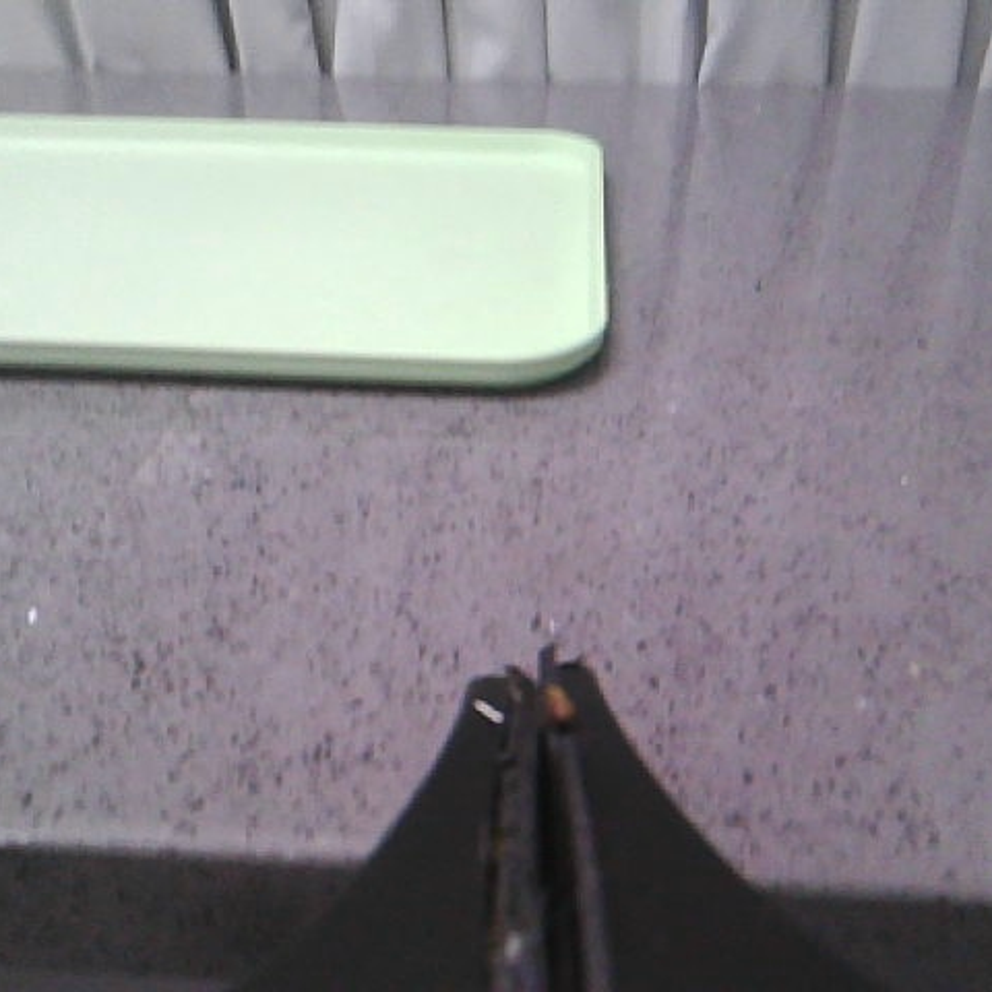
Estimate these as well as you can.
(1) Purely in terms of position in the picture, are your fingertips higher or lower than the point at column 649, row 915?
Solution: higher
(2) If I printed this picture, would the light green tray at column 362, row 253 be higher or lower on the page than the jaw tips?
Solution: higher
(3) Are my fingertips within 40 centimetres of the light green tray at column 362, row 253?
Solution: yes
